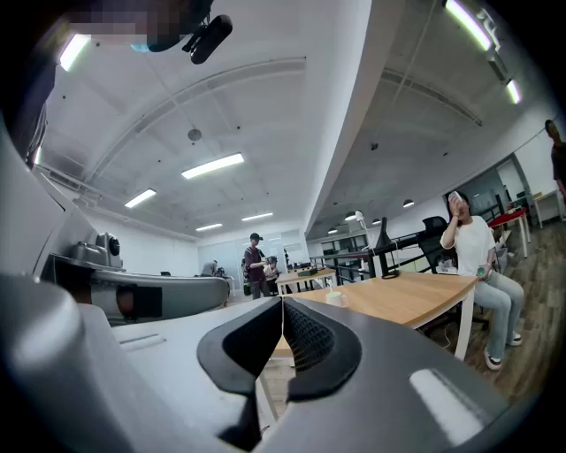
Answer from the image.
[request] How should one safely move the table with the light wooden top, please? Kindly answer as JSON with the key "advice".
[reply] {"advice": "Clear the top first, then have two people lift it by the frame from opposite ends."}
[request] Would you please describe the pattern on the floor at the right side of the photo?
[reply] Wood-grain planks
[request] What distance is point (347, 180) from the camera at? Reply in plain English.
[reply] I'd say 400 centimetres.
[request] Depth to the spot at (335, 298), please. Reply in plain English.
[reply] About 59 centimetres from the camera.
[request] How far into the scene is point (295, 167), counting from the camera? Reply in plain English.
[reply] Maybe 348 centimetres.
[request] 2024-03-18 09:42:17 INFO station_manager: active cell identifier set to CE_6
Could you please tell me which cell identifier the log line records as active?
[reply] The active cell identifier is CE_6.
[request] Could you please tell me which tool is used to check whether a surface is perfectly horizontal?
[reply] A spirit level
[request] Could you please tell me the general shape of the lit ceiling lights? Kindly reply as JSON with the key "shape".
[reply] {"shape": "long, narrow rectangle"}
